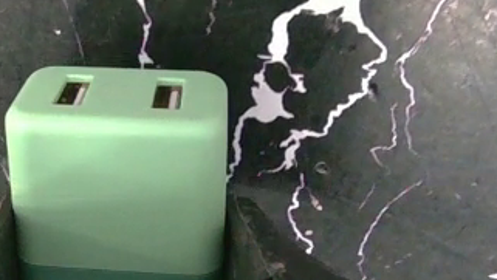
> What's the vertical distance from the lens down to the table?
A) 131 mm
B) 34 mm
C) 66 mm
A)
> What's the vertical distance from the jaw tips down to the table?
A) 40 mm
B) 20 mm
B)
